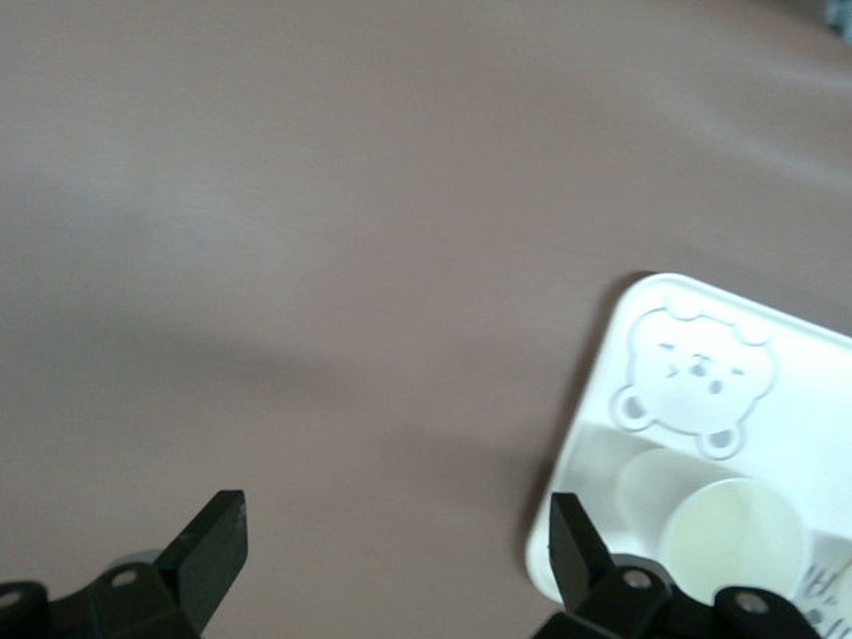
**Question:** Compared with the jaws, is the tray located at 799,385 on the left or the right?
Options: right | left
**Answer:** right

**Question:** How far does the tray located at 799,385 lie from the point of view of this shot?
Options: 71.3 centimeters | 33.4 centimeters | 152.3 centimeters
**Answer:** 33.4 centimeters

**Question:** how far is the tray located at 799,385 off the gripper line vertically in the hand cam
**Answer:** 0.8 centimeters up

